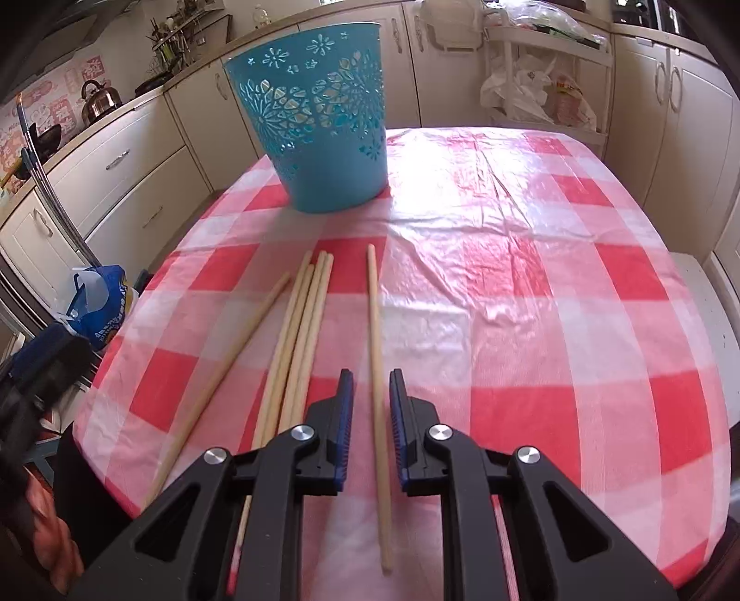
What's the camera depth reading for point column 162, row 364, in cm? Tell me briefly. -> The depth is 16.4 cm.
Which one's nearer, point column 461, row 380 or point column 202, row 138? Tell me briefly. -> The closer one is point column 461, row 380.
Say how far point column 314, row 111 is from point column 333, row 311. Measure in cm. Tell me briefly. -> Close to 14.2 cm.
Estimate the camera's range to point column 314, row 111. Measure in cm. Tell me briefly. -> About 16.3 cm.
